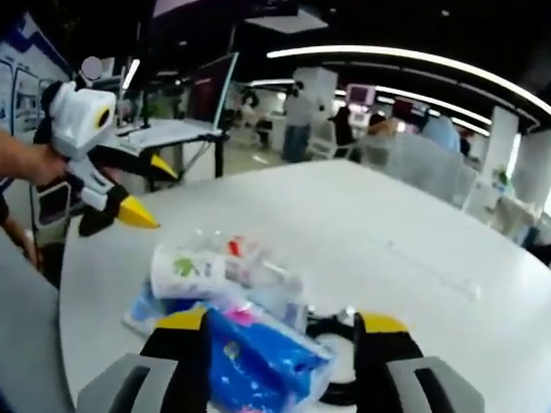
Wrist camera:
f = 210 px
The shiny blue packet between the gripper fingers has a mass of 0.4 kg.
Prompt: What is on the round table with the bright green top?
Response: The tabletop is white, not green; a pile of packaging is on it.

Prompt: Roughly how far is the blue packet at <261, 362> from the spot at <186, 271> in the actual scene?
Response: 12.0 cm

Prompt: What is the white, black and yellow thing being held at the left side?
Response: It looks like a hand-held gripper with yellow-tipped fingers.

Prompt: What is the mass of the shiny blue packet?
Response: The shiny blue packet has a mass of 0.4 kg.

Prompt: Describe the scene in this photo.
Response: A gripper with yellow-tipped fingers is over a white table with a pile of plastic packaging, including a shiny blue packet. On the left, a hand holds another gripper with yellow tips. Behind the table is a busy office-like room with people, screens and curved strip lights on a dark ceiling.

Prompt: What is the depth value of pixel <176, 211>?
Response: 44.7 cm

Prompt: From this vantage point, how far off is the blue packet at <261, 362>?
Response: 14.2 cm

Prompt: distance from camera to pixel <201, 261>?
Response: 22.0 cm

